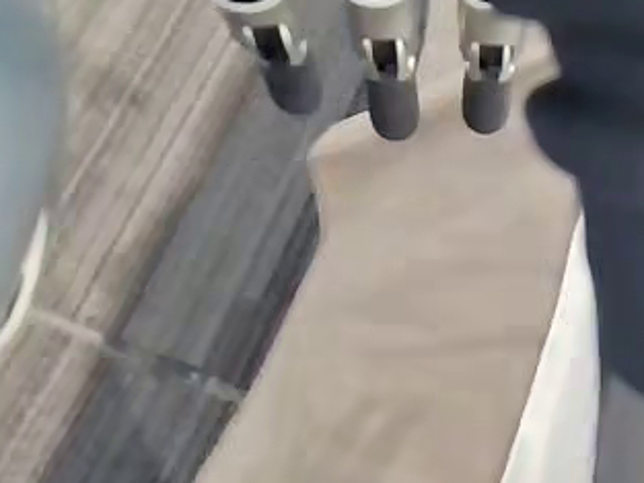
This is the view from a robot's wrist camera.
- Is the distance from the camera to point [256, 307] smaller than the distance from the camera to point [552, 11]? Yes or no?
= no
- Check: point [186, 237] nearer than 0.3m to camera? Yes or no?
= no
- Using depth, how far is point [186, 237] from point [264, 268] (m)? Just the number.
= 0.075
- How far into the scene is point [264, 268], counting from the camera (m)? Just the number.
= 0.610
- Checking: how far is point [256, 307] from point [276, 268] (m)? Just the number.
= 0.041
